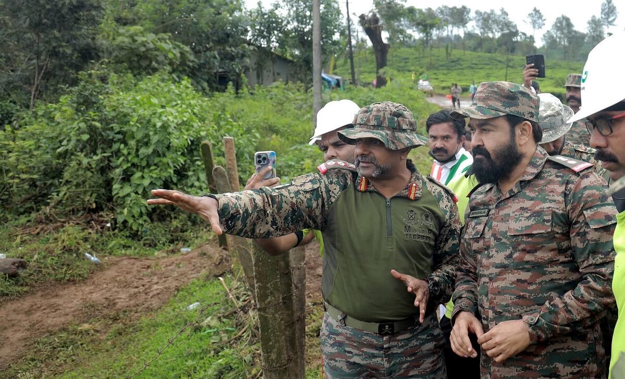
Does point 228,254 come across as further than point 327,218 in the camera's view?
Yes

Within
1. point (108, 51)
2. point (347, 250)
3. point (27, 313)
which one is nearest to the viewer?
point (347, 250)

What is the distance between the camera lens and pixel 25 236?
7125 mm

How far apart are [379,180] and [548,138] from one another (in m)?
1.02

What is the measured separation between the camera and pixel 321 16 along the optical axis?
2288 cm

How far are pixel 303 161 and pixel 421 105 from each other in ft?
32.1

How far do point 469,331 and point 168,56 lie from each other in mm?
13338

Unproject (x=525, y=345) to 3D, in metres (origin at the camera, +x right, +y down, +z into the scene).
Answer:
(0.78, 0.57, 1.81)

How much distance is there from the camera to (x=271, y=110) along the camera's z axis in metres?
15.5

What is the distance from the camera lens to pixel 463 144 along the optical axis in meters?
4.19

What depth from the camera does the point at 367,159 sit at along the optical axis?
2.30 meters

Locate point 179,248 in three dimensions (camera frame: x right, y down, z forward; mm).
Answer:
(-1975, 873, 7348)

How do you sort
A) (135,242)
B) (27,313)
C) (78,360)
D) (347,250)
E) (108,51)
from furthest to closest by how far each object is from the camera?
(108,51) → (135,242) → (27,313) → (78,360) → (347,250)

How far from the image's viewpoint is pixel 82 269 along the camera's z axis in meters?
6.41

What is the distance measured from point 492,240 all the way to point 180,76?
1422cm

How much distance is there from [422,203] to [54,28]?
35.7 feet

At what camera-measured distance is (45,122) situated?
8.91 meters

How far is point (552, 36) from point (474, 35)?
9.55m

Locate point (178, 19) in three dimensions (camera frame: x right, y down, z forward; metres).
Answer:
(-4.51, -5.72, 16.64)

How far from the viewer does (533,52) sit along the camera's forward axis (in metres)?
52.0

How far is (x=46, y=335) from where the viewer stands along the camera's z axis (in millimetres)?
4961

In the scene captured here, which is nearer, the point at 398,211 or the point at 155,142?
the point at 398,211

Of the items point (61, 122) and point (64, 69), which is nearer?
point (61, 122)
